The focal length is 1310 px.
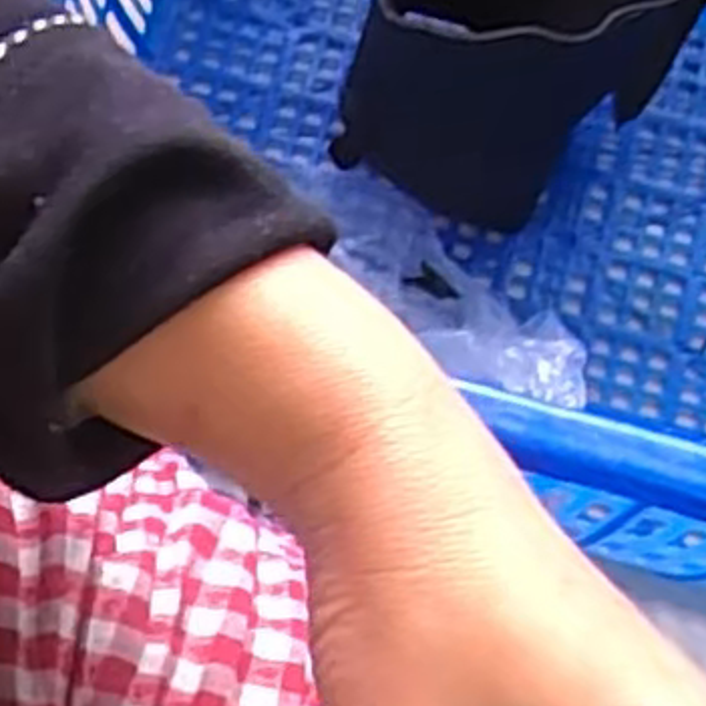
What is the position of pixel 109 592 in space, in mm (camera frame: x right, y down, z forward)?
(-67, 66, 362)

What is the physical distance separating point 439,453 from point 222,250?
58 millimetres

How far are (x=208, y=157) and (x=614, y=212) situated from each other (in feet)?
2.292

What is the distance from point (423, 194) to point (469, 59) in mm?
109

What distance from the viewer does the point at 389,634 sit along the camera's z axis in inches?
9.42

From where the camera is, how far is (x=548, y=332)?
2.701ft

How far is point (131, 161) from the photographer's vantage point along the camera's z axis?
0.807 ft

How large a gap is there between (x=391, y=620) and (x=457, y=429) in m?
0.039

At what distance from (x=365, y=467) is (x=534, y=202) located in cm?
67.1

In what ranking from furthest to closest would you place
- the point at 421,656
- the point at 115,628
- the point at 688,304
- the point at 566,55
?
the point at 688,304 → the point at 566,55 → the point at 115,628 → the point at 421,656

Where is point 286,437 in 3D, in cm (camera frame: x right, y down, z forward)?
(-1.3, 1.6, 25.5)

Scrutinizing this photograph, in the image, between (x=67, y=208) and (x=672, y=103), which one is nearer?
(x=67, y=208)

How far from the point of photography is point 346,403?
0.816ft

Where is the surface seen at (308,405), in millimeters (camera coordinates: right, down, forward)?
(-9, 10, 250)

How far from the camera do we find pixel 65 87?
0.258 meters

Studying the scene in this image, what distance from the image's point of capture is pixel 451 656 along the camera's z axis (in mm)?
235

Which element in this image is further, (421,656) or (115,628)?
(115,628)

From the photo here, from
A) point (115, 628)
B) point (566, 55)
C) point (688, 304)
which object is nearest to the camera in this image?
point (115, 628)

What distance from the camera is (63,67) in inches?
10.33

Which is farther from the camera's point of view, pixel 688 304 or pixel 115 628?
pixel 688 304

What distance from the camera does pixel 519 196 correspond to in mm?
880

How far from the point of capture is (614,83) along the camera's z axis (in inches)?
32.07
